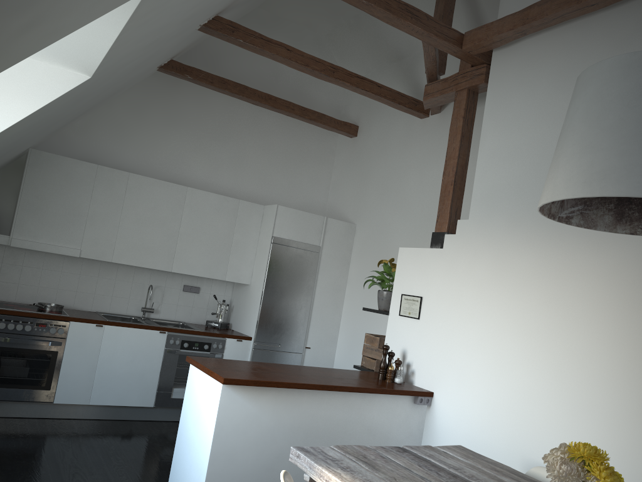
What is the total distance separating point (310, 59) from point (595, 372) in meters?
3.49

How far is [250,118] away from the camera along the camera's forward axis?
263 inches

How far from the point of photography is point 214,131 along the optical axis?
646 centimetres

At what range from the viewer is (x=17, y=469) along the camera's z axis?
12.3 feet

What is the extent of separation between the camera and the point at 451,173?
4.46 m

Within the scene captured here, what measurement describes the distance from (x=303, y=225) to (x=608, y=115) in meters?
4.54

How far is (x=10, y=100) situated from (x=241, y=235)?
10.3 feet

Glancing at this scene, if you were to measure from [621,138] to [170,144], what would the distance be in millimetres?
5210

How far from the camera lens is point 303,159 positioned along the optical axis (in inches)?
278

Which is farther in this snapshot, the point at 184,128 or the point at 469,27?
the point at 184,128

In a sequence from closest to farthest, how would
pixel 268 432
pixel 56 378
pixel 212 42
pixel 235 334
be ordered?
pixel 268 432 < pixel 56 378 < pixel 235 334 < pixel 212 42

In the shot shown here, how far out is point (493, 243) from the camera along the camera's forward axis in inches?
154

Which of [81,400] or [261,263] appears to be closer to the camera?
[81,400]

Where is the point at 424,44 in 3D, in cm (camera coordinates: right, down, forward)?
(80, -151, 428)

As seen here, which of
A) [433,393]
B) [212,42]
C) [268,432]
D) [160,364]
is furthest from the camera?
[212,42]

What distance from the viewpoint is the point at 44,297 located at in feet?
18.2

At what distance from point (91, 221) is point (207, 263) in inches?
48.5

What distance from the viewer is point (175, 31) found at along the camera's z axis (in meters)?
3.94

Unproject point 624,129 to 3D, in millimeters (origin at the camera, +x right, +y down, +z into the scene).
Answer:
(963, -354, 1767)

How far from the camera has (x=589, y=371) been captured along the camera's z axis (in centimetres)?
315

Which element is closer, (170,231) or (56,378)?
(56,378)

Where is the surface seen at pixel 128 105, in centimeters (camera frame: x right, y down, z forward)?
(-206, -146, 596)

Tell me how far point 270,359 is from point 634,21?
14.5ft
